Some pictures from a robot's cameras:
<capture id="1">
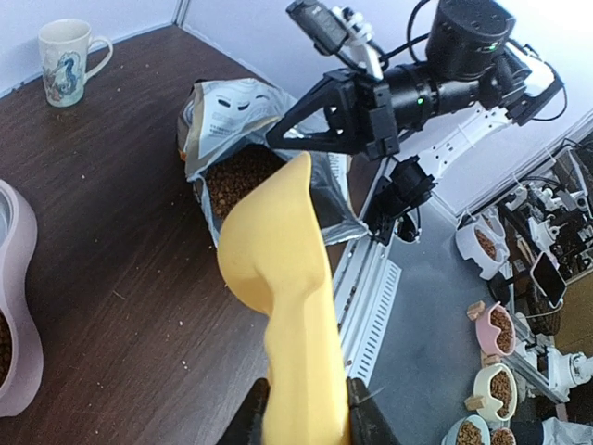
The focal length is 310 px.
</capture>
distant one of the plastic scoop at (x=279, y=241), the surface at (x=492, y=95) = The surface at (x=492, y=95)
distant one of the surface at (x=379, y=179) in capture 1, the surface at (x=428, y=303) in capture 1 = The surface at (x=379, y=179) in capture 1
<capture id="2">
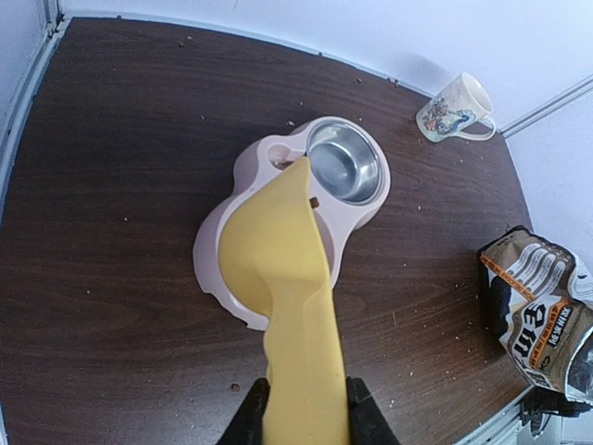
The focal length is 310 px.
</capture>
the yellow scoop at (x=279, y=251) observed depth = 11 cm
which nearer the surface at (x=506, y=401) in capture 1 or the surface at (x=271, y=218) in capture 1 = The surface at (x=271, y=218) in capture 1
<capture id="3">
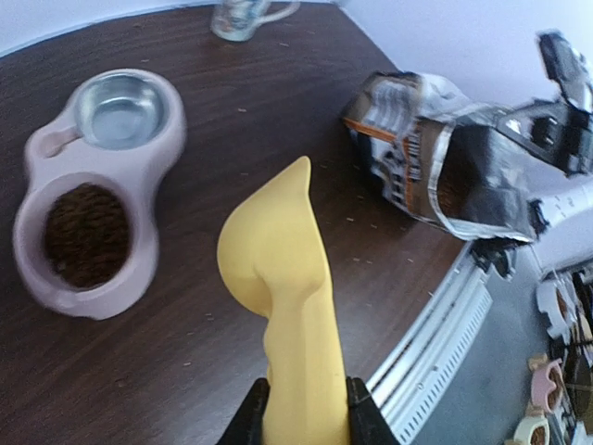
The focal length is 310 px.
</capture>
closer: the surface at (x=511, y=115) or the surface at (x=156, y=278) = The surface at (x=511, y=115)
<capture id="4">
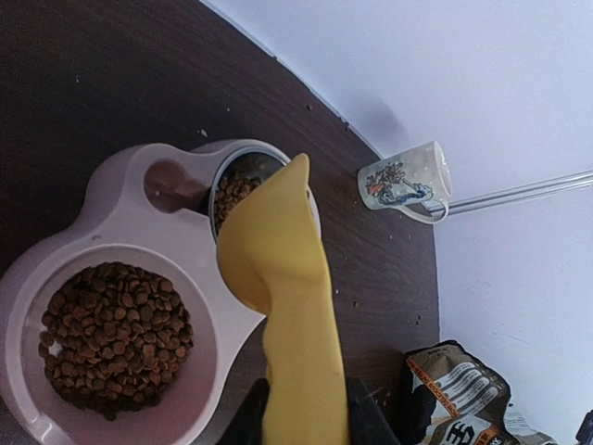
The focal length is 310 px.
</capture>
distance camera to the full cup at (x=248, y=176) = 27 cm
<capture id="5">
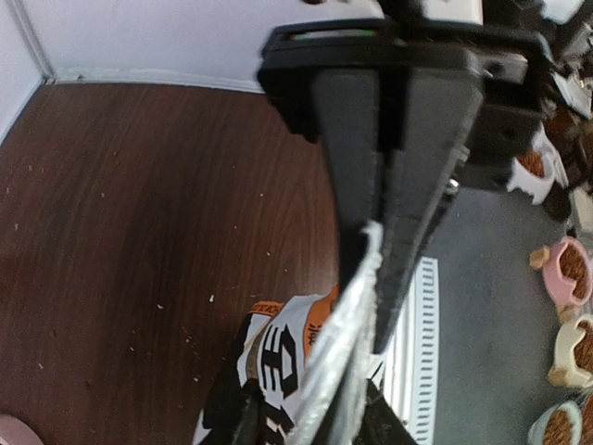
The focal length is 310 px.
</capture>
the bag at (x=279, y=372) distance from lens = 16 cm
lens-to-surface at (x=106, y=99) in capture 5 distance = 47 cm
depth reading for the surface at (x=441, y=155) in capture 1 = 52 cm
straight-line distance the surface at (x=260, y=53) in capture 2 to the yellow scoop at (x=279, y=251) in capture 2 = 45 cm
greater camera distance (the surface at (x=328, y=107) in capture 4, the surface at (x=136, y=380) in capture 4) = The surface at (x=328, y=107) in capture 4
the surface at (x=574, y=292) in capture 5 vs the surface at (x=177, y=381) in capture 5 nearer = The surface at (x=177, y=381) in capture 5
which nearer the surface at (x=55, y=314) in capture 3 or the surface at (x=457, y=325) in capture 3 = The surface at (x=55, y=314) in capture 3
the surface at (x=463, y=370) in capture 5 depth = 38 cm
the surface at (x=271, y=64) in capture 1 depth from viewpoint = 75 cm
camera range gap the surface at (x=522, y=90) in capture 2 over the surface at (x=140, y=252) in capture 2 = 35 cm
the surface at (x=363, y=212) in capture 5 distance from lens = 8 cm
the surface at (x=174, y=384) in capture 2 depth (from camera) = 27 cm
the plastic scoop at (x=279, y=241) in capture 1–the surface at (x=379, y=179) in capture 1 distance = 64 cm
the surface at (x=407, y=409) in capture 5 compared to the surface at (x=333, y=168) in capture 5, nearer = The surface at (x=333, y=168) in capture 5
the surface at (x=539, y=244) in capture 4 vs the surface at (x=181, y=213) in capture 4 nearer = The surface at (x=181, y=213) in capture 4
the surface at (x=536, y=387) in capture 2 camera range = 54 cm
